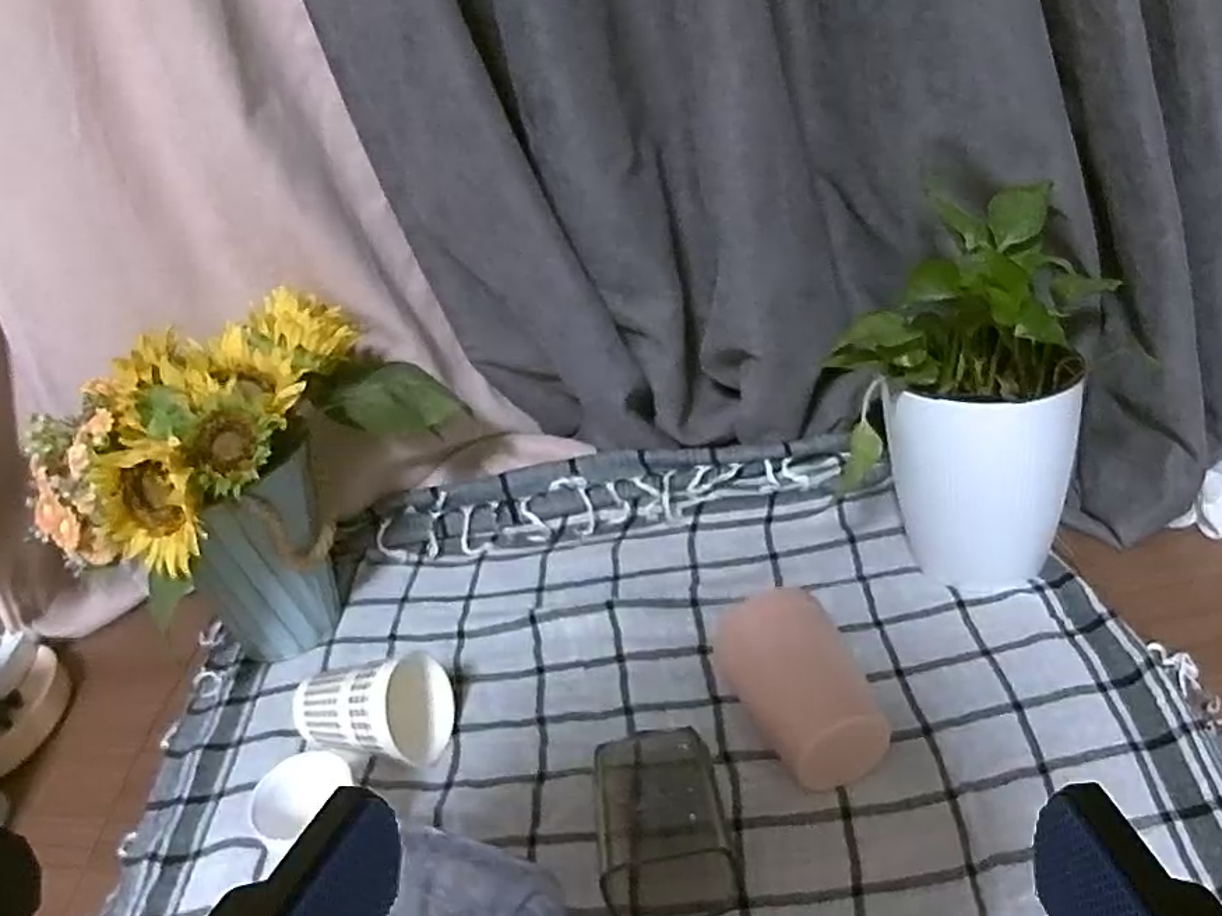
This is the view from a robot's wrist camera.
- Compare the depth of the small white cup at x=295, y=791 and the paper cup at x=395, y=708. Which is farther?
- The paper cup.
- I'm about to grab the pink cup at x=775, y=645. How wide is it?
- 2.5 inches.
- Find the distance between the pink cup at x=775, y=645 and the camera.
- 19.4 inches.
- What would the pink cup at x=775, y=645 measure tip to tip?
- 4.9 inches.
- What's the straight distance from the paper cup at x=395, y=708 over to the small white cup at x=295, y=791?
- 3.5 inches.
